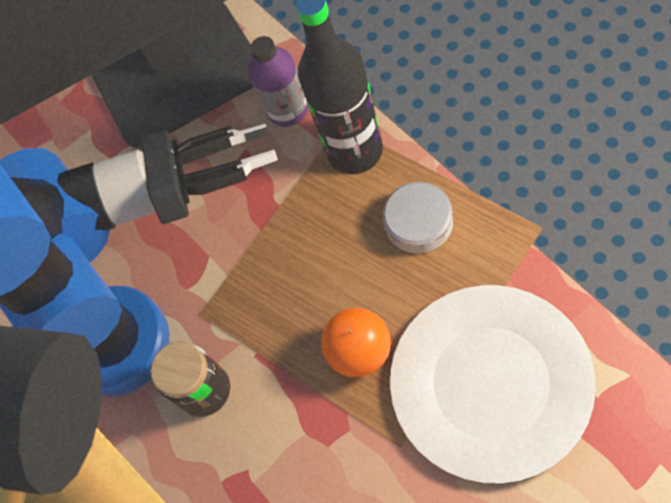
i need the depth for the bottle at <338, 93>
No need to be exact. The depth is 979 mm.
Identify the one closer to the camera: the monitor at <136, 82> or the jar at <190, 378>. Going with the jar.
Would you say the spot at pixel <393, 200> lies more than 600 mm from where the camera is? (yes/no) Yes.
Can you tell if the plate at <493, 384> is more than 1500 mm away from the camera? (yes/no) No.
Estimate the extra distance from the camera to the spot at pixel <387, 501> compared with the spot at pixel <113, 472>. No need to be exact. My estimate is 512 mm.
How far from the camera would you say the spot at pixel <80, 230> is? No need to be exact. 969 mm.
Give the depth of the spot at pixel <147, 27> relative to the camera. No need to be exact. It's about 1155 mm away.
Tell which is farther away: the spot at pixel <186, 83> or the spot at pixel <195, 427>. The more distant is the spot at pixel <186, 83>.
